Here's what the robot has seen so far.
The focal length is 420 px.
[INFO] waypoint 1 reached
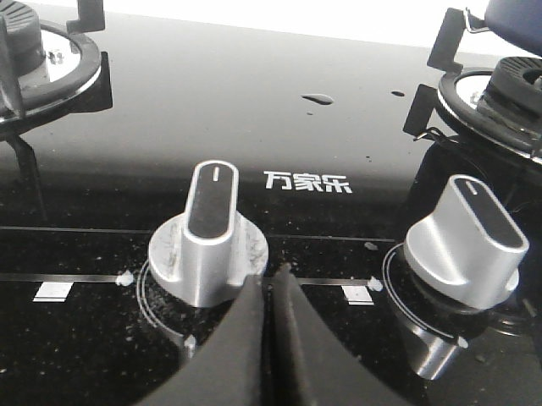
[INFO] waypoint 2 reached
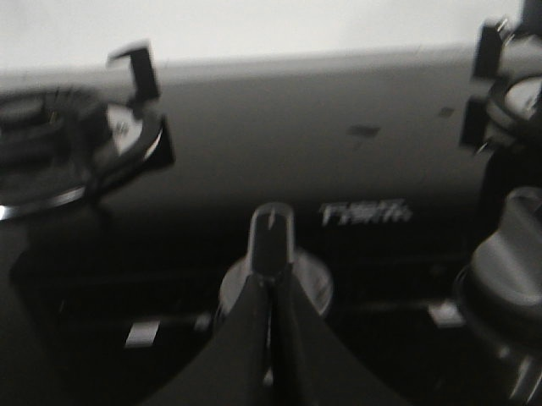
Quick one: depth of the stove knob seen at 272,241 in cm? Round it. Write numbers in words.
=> twelve centimetres
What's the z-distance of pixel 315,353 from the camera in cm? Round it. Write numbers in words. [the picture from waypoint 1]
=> eight centimetres
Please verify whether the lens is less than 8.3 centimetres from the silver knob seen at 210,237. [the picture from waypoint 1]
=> no
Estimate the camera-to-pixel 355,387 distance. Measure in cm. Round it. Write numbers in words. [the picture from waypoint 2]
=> seven centimetres
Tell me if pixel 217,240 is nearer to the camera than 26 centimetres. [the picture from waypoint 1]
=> yes
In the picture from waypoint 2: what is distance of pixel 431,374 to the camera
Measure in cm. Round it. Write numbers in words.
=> fifteen centimetres
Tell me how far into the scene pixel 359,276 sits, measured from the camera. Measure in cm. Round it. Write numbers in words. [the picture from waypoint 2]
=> nineteen centimetres
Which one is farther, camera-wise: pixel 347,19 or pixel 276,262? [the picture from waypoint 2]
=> pixel 347,19
